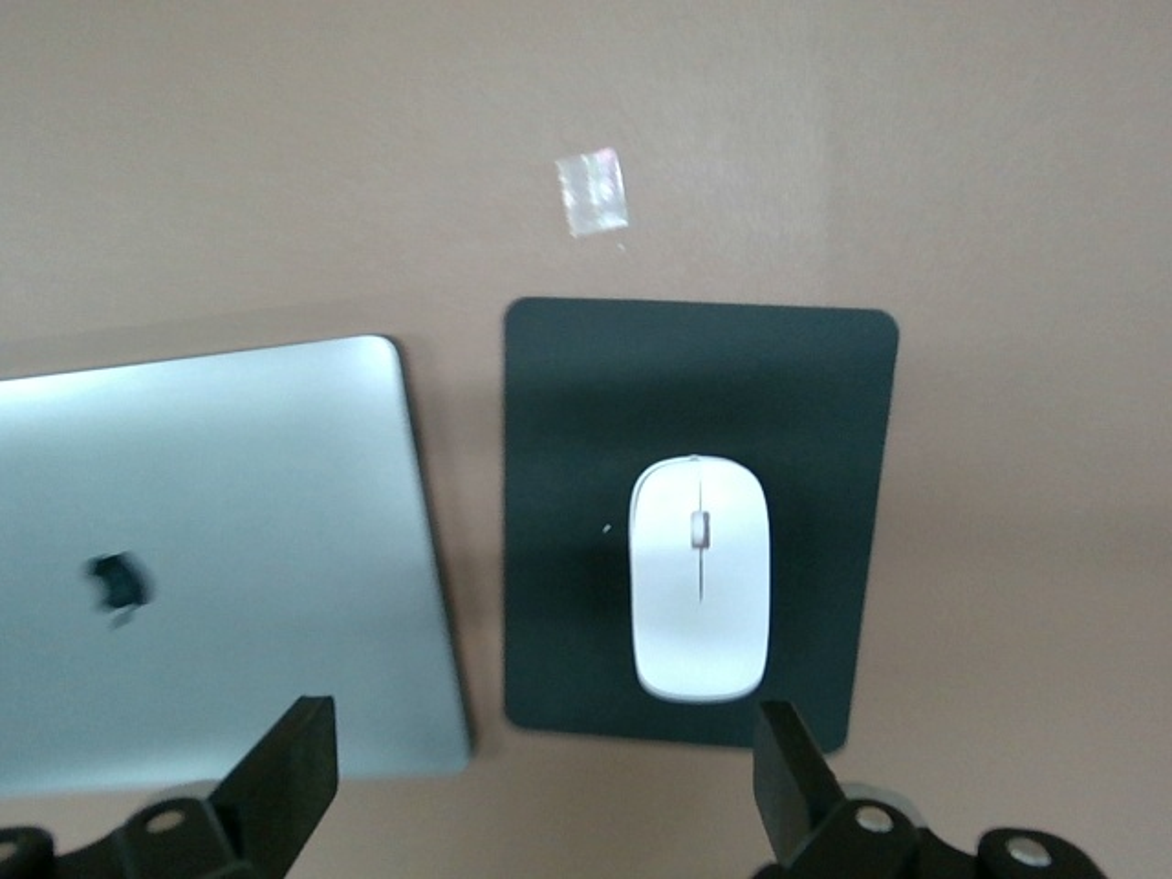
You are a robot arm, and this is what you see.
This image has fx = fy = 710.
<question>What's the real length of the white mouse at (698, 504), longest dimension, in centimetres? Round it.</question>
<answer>Estimated 11 centimetres.</answer>
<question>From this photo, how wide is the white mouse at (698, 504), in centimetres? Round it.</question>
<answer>Somewhere near 6 centimetres.</answer>
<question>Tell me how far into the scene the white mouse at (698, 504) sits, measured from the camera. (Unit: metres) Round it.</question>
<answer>I'd estimate 0.29 metres.</answer>
